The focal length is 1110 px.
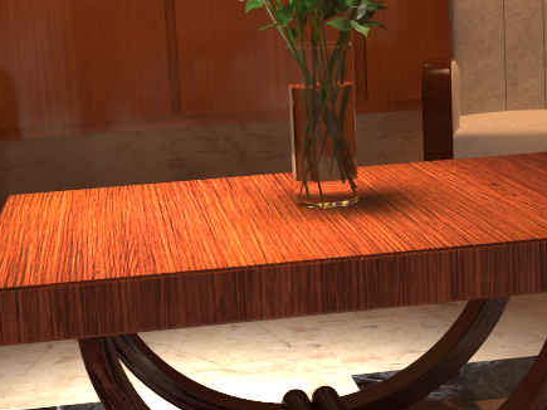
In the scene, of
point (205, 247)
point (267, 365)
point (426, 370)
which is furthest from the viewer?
point (267, 365)

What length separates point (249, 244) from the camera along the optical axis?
1.76 meters

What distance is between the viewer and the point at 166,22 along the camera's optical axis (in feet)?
15.1

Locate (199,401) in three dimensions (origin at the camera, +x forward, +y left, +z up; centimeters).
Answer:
(219, 14, -38)

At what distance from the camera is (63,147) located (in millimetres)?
4645

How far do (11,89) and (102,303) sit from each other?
3098mm

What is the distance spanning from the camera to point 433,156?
3960mm

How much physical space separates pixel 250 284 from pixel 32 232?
1.60 ft

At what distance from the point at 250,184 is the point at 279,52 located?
249cm

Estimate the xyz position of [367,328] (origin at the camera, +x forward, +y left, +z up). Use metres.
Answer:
(3.00, -0.25, -0.33)

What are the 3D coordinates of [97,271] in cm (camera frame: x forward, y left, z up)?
(165, 26, -10)

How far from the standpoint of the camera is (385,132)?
191 inches

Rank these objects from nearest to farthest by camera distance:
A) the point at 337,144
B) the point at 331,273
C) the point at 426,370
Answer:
the point at 331,273
the point at 337,144
the point at 426,370

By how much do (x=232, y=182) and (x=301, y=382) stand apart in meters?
0.61

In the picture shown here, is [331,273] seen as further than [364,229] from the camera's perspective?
No

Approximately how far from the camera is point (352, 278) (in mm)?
1659

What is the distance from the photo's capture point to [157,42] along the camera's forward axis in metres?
4.58

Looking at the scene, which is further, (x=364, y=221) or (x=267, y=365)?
(x=267, y=365)

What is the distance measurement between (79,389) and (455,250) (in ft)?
4.24

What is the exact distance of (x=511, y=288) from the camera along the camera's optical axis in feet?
5.58

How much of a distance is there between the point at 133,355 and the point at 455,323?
66cm

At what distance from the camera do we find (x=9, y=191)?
15.3 feet
